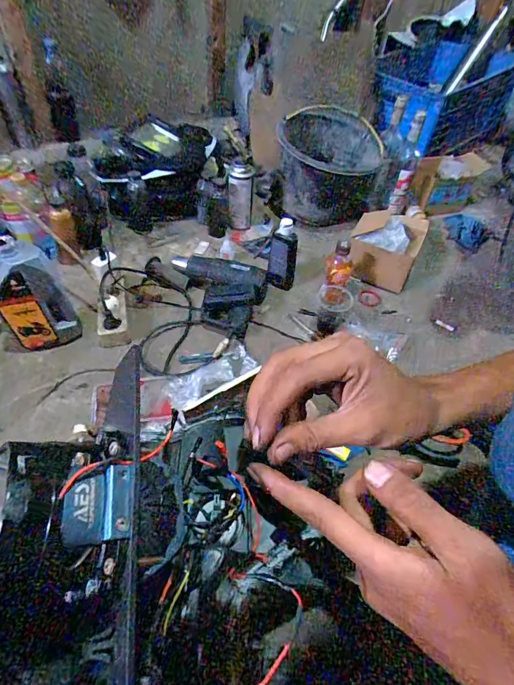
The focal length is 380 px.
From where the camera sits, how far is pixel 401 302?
885mm

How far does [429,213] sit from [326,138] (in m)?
0.35

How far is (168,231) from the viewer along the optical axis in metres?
1.02

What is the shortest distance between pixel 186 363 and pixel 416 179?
806 millimetres

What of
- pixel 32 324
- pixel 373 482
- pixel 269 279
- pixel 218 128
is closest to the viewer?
pixel 373 482

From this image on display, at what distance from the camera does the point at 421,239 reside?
2.852 feet

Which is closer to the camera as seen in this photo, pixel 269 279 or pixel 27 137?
pixel 269 279

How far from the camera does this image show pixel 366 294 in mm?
872

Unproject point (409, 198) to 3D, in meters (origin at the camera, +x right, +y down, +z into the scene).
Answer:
(0.418, -0.395, 1.047)

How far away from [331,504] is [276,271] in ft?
2.24

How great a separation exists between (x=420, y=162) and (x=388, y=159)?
0.322ft

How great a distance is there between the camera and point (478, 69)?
4.508 feet

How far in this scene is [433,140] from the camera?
48.83 inches

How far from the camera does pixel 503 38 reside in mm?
1319

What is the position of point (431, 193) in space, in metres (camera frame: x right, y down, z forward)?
(0.482, -0.412, 1.059)

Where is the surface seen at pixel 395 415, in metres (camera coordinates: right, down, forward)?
(0.096, 0.050, 0.265)

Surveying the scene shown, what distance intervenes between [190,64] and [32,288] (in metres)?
0.74

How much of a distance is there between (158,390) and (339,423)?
1.625 ft

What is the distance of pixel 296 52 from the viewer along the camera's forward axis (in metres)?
0.85

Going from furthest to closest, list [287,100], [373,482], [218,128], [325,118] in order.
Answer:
[218,128], [287,100], [325,118], [373,482]

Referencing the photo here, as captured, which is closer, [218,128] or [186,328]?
[186,328]

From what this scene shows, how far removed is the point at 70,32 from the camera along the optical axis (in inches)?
35.81

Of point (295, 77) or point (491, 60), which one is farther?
point (491, 60)
